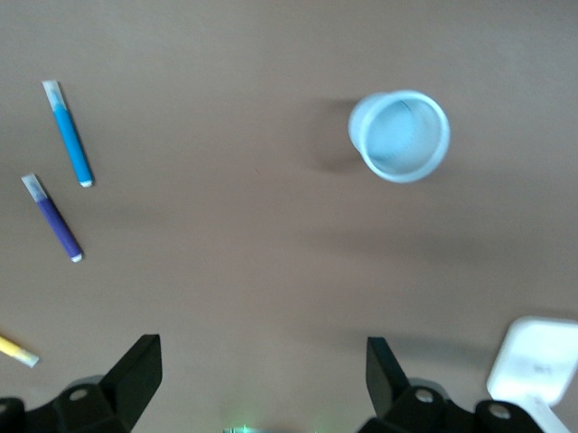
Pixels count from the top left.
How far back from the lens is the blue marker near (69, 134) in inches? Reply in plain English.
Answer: I'd say 17.4 inches.
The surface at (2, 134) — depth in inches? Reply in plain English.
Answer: About 17.7 inches.
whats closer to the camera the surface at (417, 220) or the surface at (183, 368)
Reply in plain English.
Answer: That would be the surface at (417, 220).
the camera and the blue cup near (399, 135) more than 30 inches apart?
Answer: No
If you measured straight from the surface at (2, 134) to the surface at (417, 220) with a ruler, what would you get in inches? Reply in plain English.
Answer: Somewhere around 22.3 inches.
